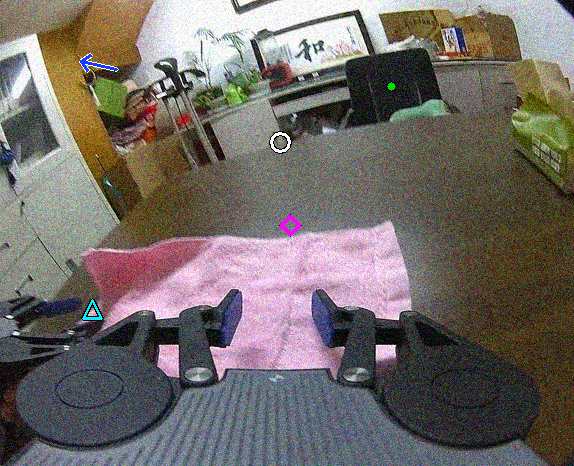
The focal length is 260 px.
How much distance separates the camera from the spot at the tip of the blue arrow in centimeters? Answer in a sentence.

The estimated depth of the spot at the tip of the blue arrow from the camera is 126 centimetres.

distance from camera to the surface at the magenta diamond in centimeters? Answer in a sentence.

The surface at the magenta diamond lies at roughly 29 centimetres from the camera.

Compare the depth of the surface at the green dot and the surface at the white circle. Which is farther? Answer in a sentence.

Of the two, the surface at the green dot and the surface at the white circle, the farther is the surface at the white circle.

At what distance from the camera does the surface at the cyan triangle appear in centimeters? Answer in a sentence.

The camera depth at the surface at the cyan triangle is 29 centimetres.

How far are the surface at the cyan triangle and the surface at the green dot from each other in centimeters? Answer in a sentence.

distance from the surface at the cyan triangle to the surface at the green dot is roughly 138 centimetres

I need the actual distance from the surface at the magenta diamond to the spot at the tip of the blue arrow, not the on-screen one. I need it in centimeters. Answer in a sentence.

The surface at the magenta diamond and the spot at the tip of the blue arrow sit about 218 centimetres from each other.

